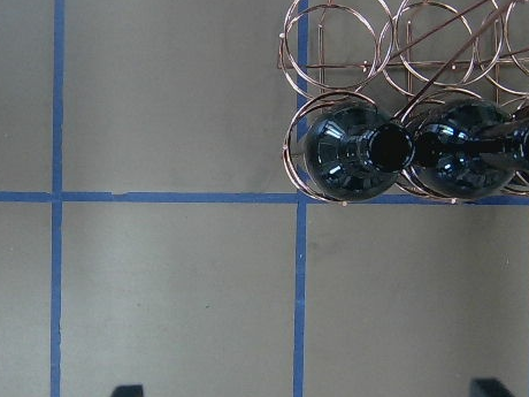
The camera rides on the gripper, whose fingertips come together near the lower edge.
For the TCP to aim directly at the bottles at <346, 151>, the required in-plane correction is 1.6 in to the right and 2.8 in up.
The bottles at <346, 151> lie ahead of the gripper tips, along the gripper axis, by 7.6 in.
